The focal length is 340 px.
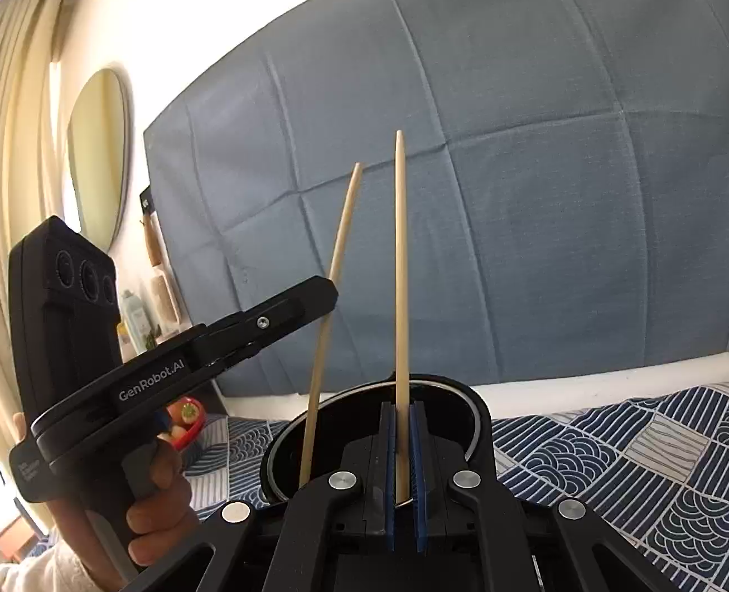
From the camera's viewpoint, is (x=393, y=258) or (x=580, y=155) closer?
(x=580, y=155)

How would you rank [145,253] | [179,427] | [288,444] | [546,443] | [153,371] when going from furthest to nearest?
1. [145,253]
2. [179,427]
3. [546,443]
4. [288,444]
5. [153,371]

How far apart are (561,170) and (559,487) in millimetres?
316

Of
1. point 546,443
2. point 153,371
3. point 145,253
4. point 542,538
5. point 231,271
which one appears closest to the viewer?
point 542,538

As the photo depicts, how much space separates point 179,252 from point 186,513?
0.592m

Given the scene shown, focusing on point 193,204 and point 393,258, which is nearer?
point 393,258

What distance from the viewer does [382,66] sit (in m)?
0.356

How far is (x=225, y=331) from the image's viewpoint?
4.79 inches

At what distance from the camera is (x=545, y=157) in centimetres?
31.0

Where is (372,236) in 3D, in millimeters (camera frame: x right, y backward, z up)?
(10, -425, 74)

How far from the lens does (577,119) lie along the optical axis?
0.281m

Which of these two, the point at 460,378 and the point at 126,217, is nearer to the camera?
the point at 460,378

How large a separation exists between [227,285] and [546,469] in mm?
546

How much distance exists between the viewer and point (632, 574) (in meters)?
0.034

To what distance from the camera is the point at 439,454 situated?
90mm

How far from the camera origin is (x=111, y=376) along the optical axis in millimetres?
84

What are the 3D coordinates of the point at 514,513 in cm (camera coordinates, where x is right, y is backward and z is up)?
(3.2, -5.8, -4.7)

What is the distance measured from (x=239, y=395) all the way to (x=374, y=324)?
0.371 meters

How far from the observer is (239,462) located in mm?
410

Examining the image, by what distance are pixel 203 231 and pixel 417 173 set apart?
393 millimetres

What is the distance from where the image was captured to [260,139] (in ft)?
1.499

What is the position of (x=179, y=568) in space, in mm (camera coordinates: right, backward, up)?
(-40, -46, -54)

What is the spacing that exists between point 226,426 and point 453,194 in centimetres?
49.9
